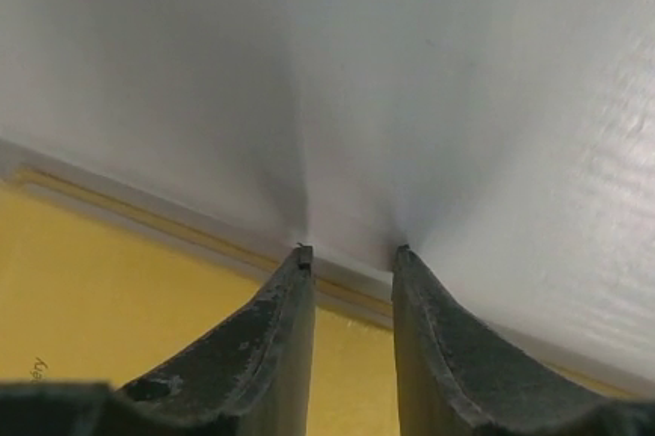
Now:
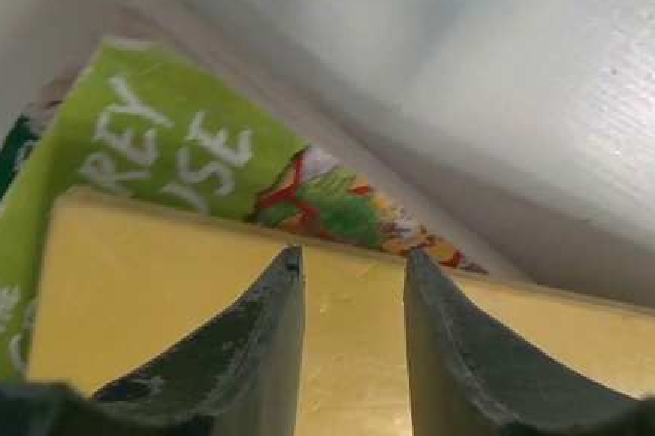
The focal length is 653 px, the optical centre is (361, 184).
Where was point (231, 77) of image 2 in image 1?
hidden
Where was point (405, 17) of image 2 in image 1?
hidden
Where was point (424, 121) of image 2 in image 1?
hidden
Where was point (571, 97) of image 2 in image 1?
hidden
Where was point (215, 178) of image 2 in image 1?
out of view
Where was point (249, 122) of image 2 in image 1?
hidden
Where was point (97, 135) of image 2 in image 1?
out of view
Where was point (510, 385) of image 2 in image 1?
on the gripper
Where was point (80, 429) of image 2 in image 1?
on the gripper
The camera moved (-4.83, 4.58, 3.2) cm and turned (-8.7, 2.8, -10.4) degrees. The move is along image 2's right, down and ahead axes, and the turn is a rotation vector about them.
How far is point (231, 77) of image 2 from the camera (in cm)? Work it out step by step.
Same point in image 1: hidden, so can't triangulate
Depth ≈ 15.6 cm
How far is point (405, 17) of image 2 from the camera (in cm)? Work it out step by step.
Same point in image 1: hidden, so can't triangulate
Depth ≈ 15.6 cm
